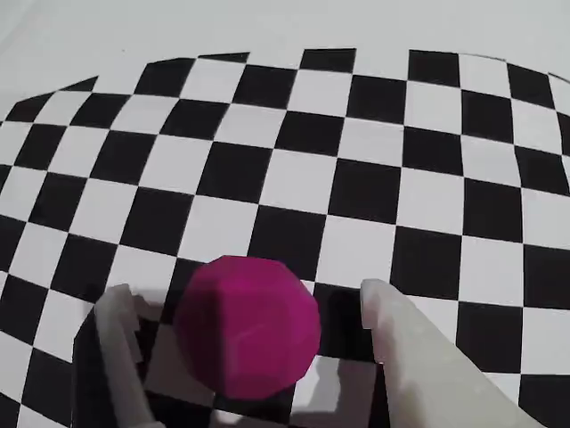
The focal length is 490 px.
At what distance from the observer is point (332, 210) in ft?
0.464

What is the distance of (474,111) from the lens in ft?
0.531

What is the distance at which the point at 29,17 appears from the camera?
0.201 meters

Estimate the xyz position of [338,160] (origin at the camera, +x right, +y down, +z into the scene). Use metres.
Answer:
(0.006, -0.015, 0.151)

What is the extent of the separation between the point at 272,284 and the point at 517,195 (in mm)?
87

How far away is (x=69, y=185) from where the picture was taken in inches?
5.77

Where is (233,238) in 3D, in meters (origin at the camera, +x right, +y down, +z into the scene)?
(-0.024, 0.008, 0.137)

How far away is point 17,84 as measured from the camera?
0.570 feet

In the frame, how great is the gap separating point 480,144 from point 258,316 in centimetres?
9.8

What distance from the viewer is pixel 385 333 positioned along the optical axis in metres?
0.098

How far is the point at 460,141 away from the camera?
6.10 inches

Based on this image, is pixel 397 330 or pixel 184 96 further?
pixel 184 96

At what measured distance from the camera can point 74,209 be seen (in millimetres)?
142

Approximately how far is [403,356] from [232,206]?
0.074m

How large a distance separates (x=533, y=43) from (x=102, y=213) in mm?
183

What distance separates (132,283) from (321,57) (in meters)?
0.105

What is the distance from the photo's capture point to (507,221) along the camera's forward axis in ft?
0.458

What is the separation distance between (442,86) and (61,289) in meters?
0.147

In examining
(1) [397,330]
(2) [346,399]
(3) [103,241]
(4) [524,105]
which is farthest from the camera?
(4) [524,105]

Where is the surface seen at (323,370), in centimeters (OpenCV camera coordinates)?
(0.1, 4.1, 11.9)

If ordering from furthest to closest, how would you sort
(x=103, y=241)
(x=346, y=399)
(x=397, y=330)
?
1. (x=103, y=241)
2. (x=346, y=399)
3. (x=397, y=330)

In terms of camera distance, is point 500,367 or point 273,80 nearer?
point 500,367

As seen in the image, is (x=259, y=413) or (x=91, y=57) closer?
(x=259, y=413)
